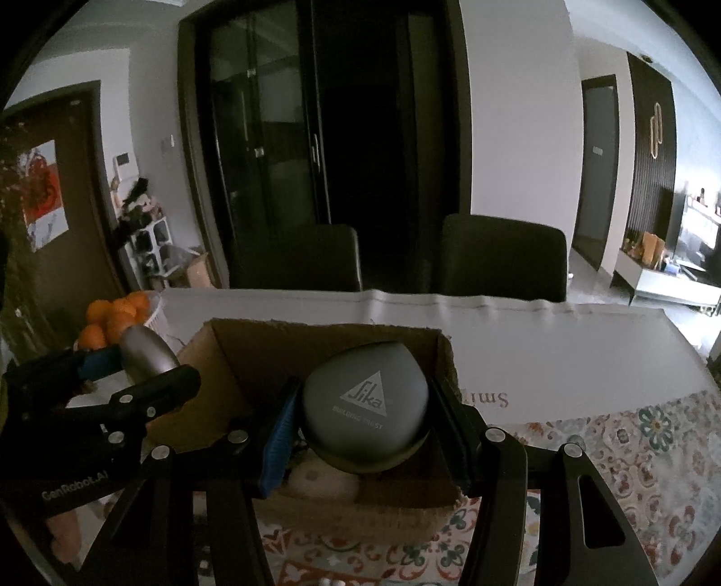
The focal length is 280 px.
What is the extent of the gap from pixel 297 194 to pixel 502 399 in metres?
1.415

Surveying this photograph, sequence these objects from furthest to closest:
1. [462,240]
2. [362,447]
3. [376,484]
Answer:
[462,240] > [376,484] > [362,447]

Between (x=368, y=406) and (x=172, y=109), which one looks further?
(x=172, y=109)

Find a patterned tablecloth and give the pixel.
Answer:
[631,450]

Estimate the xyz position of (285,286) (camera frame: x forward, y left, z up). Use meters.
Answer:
(0.643, 0.187, 0.058)

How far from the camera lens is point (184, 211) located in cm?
142.2

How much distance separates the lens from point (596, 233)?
6.911ft

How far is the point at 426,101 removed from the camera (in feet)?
3.507

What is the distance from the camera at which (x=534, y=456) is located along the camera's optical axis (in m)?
0.064

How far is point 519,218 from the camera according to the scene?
45.02 inches

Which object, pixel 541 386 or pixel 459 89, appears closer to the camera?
pixel 541 386

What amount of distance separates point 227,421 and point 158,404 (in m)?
0.204

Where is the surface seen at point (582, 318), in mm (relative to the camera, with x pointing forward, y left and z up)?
(432, -439, -16)

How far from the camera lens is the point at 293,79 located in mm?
1019

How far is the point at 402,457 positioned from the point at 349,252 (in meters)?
0.546

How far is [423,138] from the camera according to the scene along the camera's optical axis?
1180mm

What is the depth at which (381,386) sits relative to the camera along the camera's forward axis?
0.326ft

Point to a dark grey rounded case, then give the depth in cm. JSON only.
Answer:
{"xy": [366, 405], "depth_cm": 9.5}

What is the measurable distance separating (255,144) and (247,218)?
1.501ft
